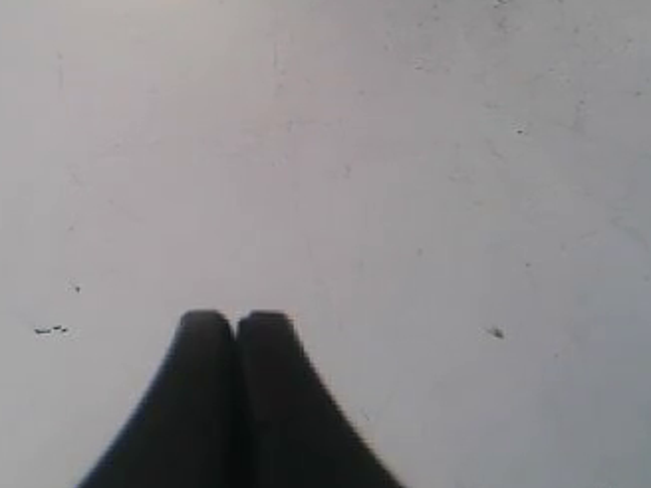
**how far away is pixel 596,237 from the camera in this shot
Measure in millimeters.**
Roughly 303 mm.

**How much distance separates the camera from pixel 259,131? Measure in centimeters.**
Around 38.6 cm.

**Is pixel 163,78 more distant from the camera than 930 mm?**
No.

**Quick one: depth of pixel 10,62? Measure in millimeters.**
It's about 485 mm away.

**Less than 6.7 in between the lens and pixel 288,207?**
No.

